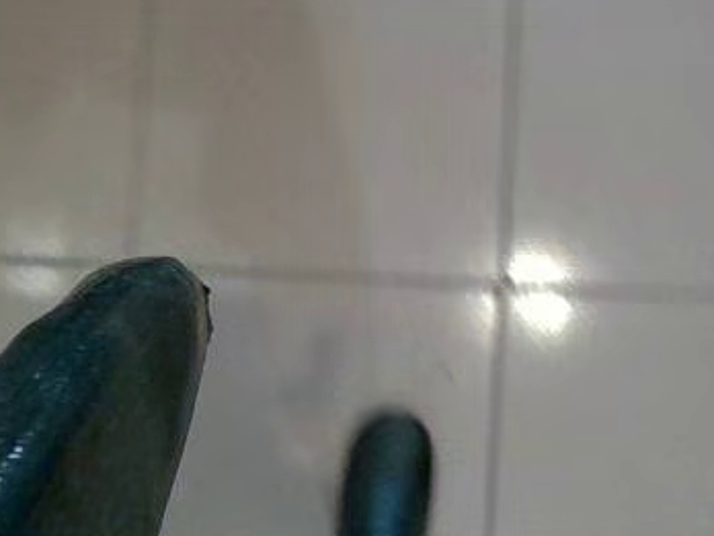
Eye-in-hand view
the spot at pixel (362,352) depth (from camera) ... 63.6 cm
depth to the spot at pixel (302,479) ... 63.4 cm
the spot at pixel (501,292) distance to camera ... 63.2 cm
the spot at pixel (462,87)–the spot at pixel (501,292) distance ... 16.2 cm
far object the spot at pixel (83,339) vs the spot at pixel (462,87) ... the spot at pixel (462,87)
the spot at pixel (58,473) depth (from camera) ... 6.3 cm
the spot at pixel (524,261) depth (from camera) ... 63.2 cm
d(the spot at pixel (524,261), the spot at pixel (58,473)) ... 58.9 cm
